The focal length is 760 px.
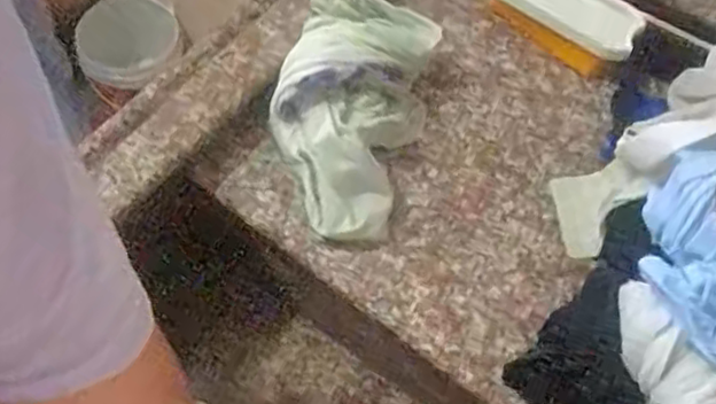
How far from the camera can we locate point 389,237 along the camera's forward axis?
0.57 m

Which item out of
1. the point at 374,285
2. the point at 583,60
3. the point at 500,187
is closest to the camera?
the point at 374,285

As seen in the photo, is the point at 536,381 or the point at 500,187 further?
the point at 500,187

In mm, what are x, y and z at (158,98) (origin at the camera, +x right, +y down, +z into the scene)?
(-149, -77, 563)

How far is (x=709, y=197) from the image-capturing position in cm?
46.9

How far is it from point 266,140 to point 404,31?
0.14 meters

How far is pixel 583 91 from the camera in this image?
2.205 feet

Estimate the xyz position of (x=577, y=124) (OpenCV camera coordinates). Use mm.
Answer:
(190, -67, 657)

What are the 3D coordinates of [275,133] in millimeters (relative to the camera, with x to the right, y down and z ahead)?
(-61, -51, 566)

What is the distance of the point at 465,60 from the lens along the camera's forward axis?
668 mm

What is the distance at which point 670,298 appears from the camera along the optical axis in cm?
46.7

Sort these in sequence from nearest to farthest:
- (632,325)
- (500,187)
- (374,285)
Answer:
1. (632,325)
2. (374,285)
3. (500,187)

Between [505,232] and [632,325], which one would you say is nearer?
[632,325]

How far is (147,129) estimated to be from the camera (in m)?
0.55

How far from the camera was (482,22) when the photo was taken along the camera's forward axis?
693 mm

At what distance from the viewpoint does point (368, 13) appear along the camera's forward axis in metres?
0.60

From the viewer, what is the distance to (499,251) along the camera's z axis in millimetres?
586

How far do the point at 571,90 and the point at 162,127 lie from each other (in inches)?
13.98

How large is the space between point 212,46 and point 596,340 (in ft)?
1.19

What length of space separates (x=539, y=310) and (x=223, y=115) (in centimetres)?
27.7

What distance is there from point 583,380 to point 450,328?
99mm

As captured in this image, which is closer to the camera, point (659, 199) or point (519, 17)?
point (659, 199)
